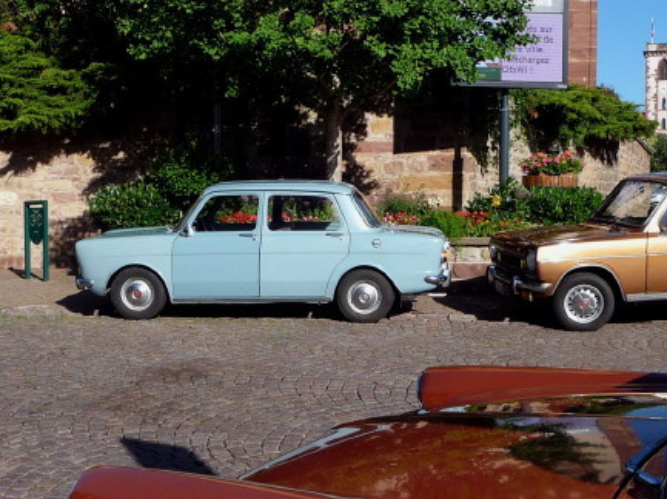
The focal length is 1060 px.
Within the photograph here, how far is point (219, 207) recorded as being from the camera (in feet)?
39.6

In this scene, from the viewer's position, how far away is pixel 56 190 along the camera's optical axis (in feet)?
61.0

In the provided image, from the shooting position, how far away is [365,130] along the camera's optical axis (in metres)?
19.0

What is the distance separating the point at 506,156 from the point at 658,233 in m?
7.43

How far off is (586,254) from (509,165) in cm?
852

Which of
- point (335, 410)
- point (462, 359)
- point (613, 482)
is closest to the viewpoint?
point (613, 482)

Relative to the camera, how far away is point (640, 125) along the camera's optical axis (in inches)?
857

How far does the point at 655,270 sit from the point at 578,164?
8.46m

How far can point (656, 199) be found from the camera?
1149cm

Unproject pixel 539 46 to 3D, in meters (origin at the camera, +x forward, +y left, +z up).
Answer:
(18.35, -3.54, 3.47)

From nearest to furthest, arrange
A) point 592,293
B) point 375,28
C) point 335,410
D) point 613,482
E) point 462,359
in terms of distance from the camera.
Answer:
point 613,482
point 335,410
point 462,359
point 592,293
point 375,28

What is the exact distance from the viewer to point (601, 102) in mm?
21230

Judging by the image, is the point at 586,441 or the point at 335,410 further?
the point at 335,410

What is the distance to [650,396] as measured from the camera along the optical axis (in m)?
3.16

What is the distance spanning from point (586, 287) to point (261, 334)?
136 inches

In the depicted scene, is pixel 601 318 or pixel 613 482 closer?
pixel 613 482

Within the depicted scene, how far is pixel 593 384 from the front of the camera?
351 cm

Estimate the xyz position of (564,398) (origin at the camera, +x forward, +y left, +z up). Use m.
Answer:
(3.22, -0.71, -0.46)

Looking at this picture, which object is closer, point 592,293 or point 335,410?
point 335,410

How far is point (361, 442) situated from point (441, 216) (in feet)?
42.1

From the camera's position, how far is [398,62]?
13272 mm

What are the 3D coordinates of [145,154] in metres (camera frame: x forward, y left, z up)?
(18.61, 3.29, 1.65)

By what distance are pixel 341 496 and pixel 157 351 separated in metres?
7.81
